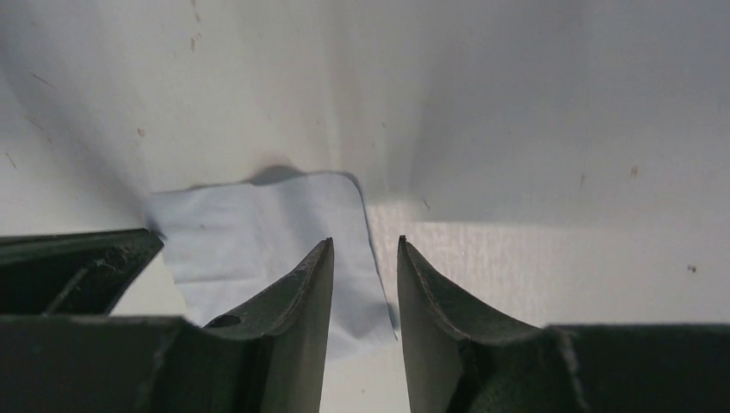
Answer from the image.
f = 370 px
The surface at <491, 246> and the surface at <285, 70> are 4.4 inches apart.
For the surface at <506, 125> versus the surface at <491, 246>, the deeper object is the surface at <491, 246>.
Checking the surface at <566, 294> against the surface at <328, 389>, the farther from the camera turns out to be the surface at <328, 389>.
The segment joining the surface at <584, 265> and the surface at <257, 89> has a length of 6.1 inches.
The image puts the surface at <257, 89> at a depth of 6.2 inches.
In this image, the depth of the surface at <584, 265> is roughly 5.9 inches.
Measured from the camera, the surface at <285, 70> is 5.9 inches away.
